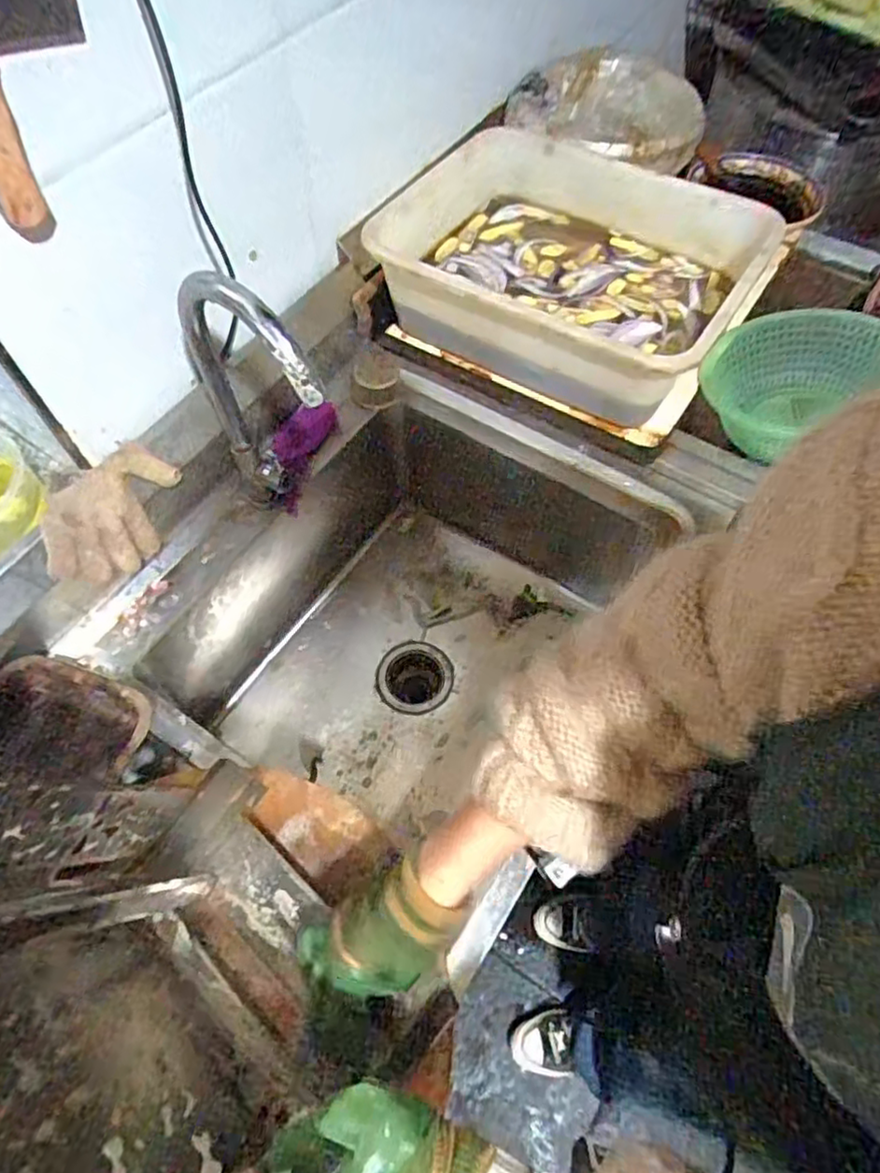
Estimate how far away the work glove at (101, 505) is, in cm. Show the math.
Edge pixels: (118, 448), (118, 580)
Actual size ≈ 14.4 cm
Apparent size = 580 - 448 = 132 px
Focal length ≈ 670 px
Depth = focal length × actual size / apparent size = 670 × 14.4 / 132 = 73.1 cm
